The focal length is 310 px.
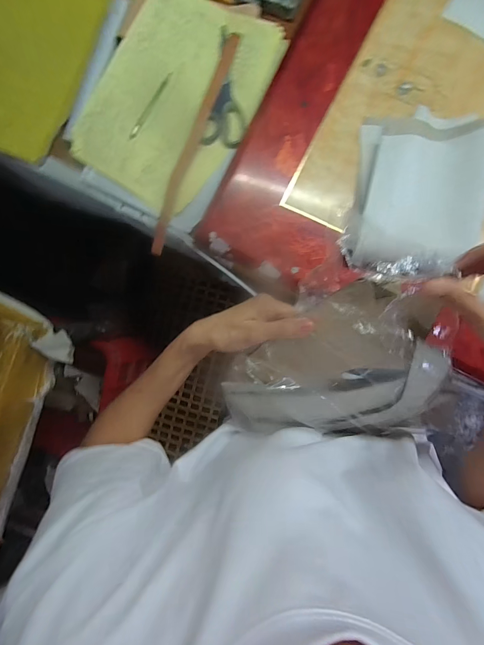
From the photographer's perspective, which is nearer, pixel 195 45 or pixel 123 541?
pixel 123 541

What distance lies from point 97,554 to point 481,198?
53.6 centimetres

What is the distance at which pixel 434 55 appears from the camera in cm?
43.9

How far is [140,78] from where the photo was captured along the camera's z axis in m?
0.51

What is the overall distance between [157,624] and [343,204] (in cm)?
47.6

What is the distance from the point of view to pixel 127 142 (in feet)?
1.67

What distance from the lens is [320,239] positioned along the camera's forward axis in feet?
1.46

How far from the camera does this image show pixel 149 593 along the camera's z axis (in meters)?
0.17

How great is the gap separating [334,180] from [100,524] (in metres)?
0.48

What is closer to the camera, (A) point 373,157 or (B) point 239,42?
(A) point 373,157

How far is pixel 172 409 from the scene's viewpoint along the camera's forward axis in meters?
1.16

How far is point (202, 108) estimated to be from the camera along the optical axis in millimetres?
500

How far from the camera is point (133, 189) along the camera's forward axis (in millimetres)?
504

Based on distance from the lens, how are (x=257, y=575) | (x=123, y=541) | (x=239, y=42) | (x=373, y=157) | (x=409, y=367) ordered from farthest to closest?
(x=239, y=42), (x=373, y=157), (x=409, y=367), (x=123, y=541), (x=257, y=575)

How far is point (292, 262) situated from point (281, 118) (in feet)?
0.71

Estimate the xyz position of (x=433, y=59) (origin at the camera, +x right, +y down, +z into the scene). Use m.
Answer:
(0.274, -0.378, 0.439)

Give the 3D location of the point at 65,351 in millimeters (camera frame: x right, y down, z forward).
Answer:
(-379, 61, 657)

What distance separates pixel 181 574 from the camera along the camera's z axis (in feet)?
0.60

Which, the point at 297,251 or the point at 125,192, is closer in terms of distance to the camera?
the point at 297,251

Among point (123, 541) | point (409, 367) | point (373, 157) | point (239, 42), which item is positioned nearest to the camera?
point (123, 541)

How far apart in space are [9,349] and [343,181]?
65.2cm

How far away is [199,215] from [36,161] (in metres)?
0.32

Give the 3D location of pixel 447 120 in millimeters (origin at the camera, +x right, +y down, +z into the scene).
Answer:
(280, -275, 417)
